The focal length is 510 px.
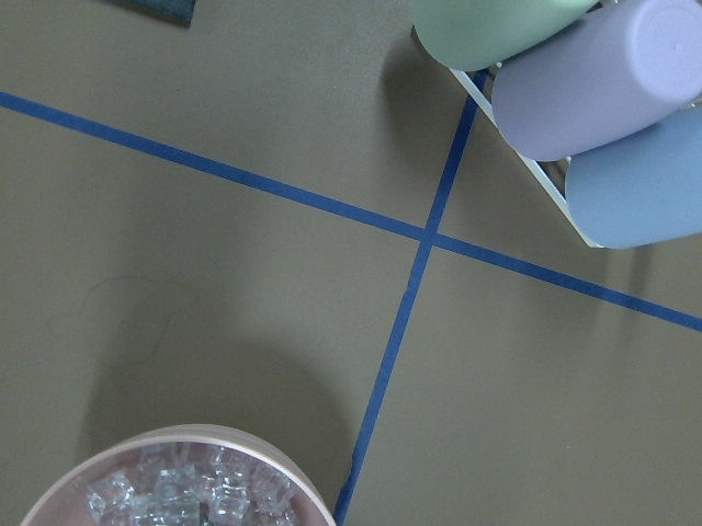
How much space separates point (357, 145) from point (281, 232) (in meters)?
0.09

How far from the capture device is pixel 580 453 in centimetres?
41.1

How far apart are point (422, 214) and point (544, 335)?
0.14m

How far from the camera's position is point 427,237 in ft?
1.28

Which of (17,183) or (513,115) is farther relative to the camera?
(17,183)

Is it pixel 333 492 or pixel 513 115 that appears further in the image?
pixel 333 492

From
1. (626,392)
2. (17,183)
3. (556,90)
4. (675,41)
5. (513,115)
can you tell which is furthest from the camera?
(626,392)

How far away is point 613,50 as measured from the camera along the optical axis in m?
0.24

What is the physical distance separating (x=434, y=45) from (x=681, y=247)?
0.27m

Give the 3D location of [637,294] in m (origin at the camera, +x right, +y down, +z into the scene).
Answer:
(0.230, 0.027, 0.409)

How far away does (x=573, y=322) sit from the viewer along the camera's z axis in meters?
0.40

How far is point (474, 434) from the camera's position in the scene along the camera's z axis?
40.1 cm

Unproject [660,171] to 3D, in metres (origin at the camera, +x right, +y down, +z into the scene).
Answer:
(0.163, -0.048, 0.268)

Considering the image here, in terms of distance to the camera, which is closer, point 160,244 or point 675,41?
point 675,41

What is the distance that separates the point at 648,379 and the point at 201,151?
1.300 ft

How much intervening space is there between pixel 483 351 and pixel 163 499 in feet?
0.83

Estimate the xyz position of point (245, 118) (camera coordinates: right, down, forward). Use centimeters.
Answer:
(-7.8, -10.4, 37.1)

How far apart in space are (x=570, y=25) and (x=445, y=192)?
15.0 cm

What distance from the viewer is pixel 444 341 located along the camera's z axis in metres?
0.40

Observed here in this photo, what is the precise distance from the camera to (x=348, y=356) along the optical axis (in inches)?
15.27

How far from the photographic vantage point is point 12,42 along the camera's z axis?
0.35 meters

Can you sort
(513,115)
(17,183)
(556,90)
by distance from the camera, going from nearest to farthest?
(556,90)
(513,115)
(17,183)

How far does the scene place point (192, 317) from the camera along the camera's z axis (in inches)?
14.76
